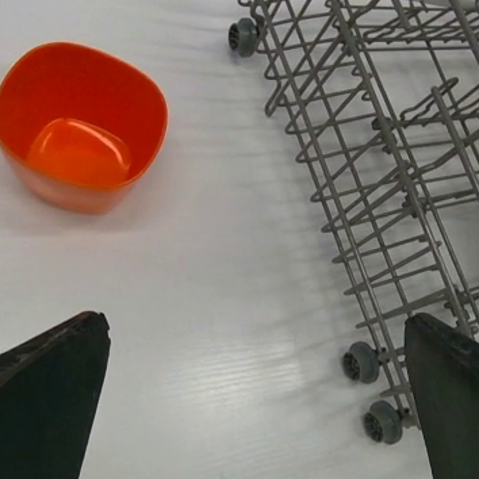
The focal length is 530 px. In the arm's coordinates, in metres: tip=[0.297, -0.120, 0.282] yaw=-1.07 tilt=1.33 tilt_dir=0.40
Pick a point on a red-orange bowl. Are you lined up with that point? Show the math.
Red-orange bowl: at (80, 117)
Spot straight below the gripper: (132, 428)
Offset right in the picture ≈ -0.070 m
Offset up in the picture ≈ 0.239 m
Picture right, in the arm's axes = (cos(yaw), sin(yaw)) = (cos(-1.07), sin(-1.07)) = (0.480, -0.877)
Picture up, in the arm's axes = (-sin(yaw), cos(yaw)) = (0.877, 0.480)
Move = offset right × picture right + offset up × picture up = -0.070 × (0.480, -0.877) + 0.239 × (0.877, 0.480) = (0.176, 0.176) m
Target = tip + move = (0.297, -0.120) + (0.176, 0.176) = (0.473, 0.056) m
Distance to move = √(0.176² + 0.176²) = 0.249 m
Lined up (within 0.02 m)? 0.249 ≥ 0.02, so no
